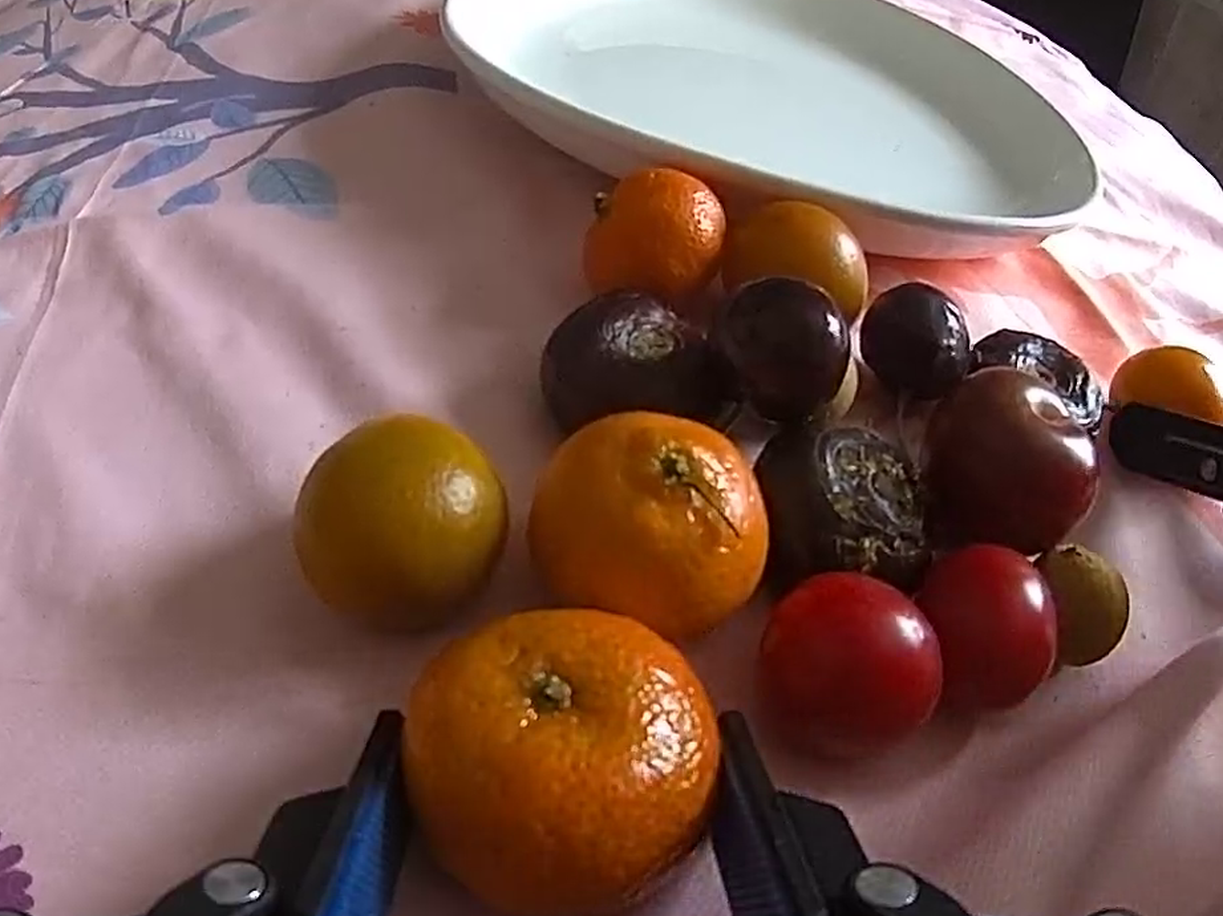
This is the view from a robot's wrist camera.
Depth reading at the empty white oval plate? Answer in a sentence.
The camera is separated from the empty white oval plate by 0.290 m.

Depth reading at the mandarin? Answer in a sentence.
The camera is separated from the mandarin by 0.096 m.

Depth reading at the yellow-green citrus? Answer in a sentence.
The camera is separated from the yellow-green citrus by 0.123 m.

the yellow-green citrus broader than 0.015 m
Yes

